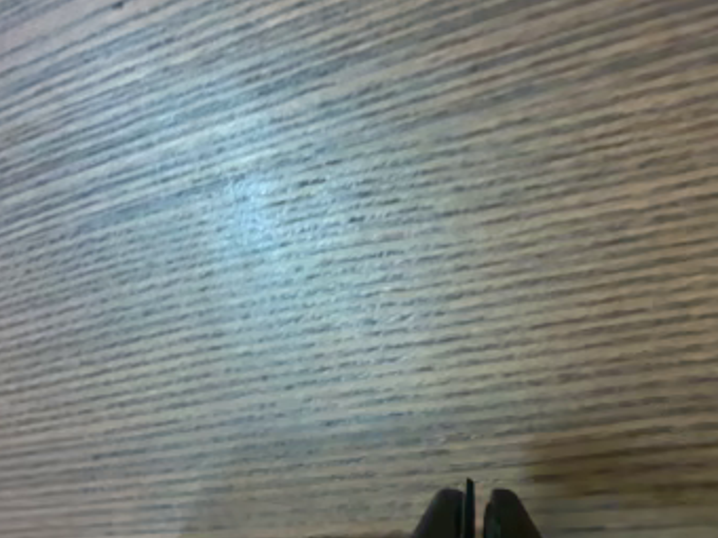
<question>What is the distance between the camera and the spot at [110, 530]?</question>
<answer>Close to 0.147 metres.</answer>
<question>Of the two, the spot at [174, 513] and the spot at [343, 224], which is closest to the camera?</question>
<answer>The spot at [343, 224] is nearer the lens.</answer>
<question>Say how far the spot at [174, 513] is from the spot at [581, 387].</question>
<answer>Somewhere around 0.084 metres.</answer>
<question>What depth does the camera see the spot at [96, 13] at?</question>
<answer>Maybe 0.131 metres.</answer>
